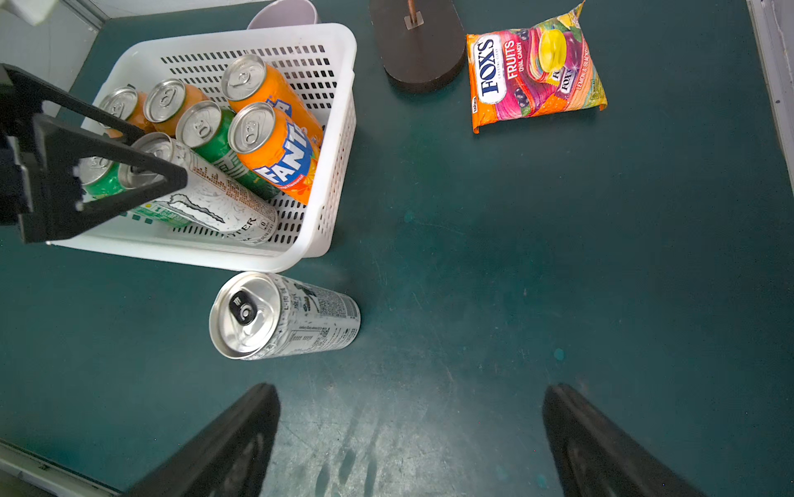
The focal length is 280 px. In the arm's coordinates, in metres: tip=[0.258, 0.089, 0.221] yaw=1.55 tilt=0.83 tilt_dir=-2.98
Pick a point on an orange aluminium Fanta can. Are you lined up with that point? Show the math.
Orange aluminium Fanta can: at (274, 147)
Going straight down, the gripper lands at: (444, 369)
Offset right in the image ≈ -0.151 m
Offset up in the image ≈ 0.191 m
Image right, in the arm's axes = (cos(yaw), sin(yaw)) = (cos(1.55), sin(1.55)) = (0.021, 1.000)
Image up, in the arm's axes = (-sin(yaw), cos(yaw)) = (-1.000, 0.021)
Move = offset right × image right + offset up × image up = -0.151 × (0.021, 1.000) + 0.191 × (-1.000, 0.021) = (-0.194, -0.147) m
New position = tip + move = (0.258, 0.089) + (-0.194, -0.147) = (0.064, -0.058) m
Distance to move = √((-0.194)² + (-0.147)²) = 0.243 m
Lined up (within 0.02 m)? 0.243 ≥ 0.02, so no
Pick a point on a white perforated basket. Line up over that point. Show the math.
White perforated basket: at (312, 52)
Going straight down, the gripper lands at: (444, 369)
Offset right in the image ≈ -0.139 m
Offset up in the image ≈ 0.333 m
Image right, in the arm's axes = (cos(yaw), sin(yaw)) = (cos(1.55), sin(1.55)) = (0.021, 1.000)
Image up, in the arm's axes = (-sin(yaw), cos(yaw)) = (-1.000, 0.021)
Move = offset right × image right + offset up × image up = -0.139 × (0.021, 1.000) + 0.333 × (-1.000, 0.021) = (-0.336, -0.132) m
New position = tip + move = (0.258, 0.089) + (-0.336, -0.132) = (-0.078, -0.043) m
Distance to move = √((-0.336)² + (-0.132)²) = 0.361 m
Lined up before moving (within 0.02 m)? 0.361 ≥ 0.02, so no
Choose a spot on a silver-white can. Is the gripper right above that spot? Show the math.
Silver-white can: at (274, 316)
Going straight down, the gripper lands at: (444, 369)
Offset right in the image ≈ -0.104 m
Offset up in the image ≈ 0.036 m
Image right, in the arm's axes = (cos(yaw), sin(yaw)) = (cos(1.55), sin(1.55)) = (0.021, 1.000)
Image up, in the arm's axes = (-sin(yaw), cos(yaw)) = (-1.000, 0.021)
Move = offset right × image right + offset up × image up = -0.104 × (0.021, 1.000) + 0.036 × (-1.000, 0.021) = (-0.038, -0.103) m
New position = tip + move = (0.258, 0.089) + (-0.038, -0.103) = (0.220, -0.014) m
Distance to move = √((-0.038)² + (-0.103)²) = 0.110 m
Lined up (within 0.02 m)? 0.110 ≥ 0.02, so no
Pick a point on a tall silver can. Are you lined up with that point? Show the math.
Tall silver can: at (216, 202)
Going straight down, the gripper lands at: (444, 369)
Offset right in the image ≈ -0.222 m
Offset up in the image ≈ 0.149 m
Image right, in the arm's axes = (cos(yaw), sin(yaw)) = (cos(1.55), sin(1.55)) = (0.021, 1.000)
Image up, in the arm's axes = (-sin(yaw), cos(yaw)) = (-1.000, 0.021)
Move = offset right × image right + offset up × image up = -0.222 × (0.021, 1.000) + 0.149 × (-1.000, 0.021) = (-0.154, -0.219) m
New position = tip + move = (0.258, 0.089) + (-0.154, -0.219) = (0.104, -0.130) m
Distance to move = √((-0.154)² + (-0.219)²) = 0.268 m
Lined up (within 0.02 m)? 0.268 ≥ 0.02, so no
